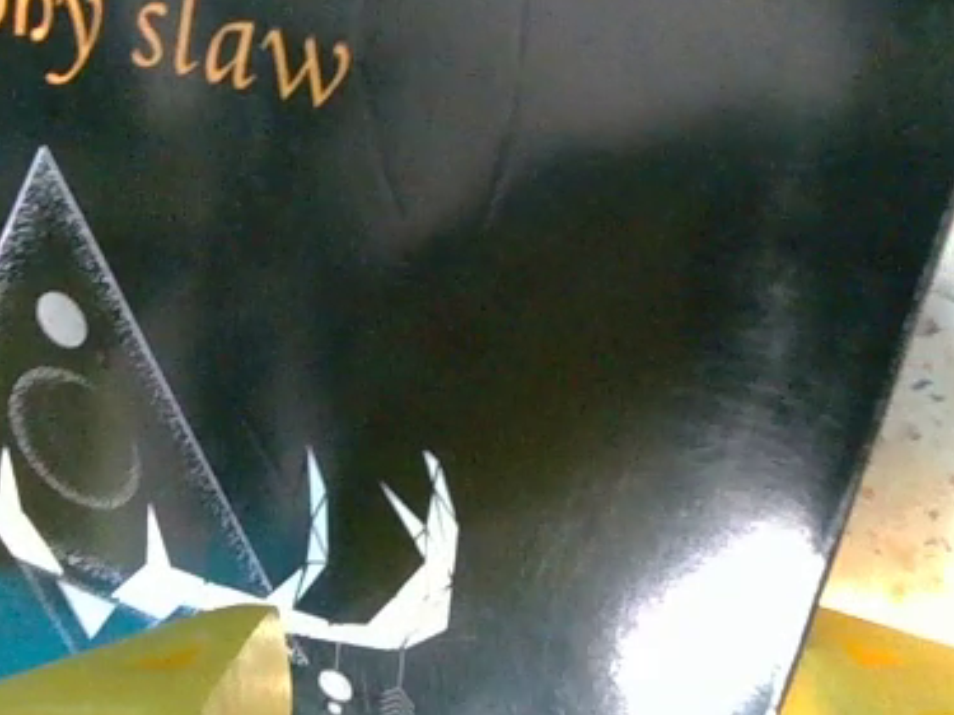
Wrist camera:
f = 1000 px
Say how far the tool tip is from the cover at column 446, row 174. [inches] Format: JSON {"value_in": 2}
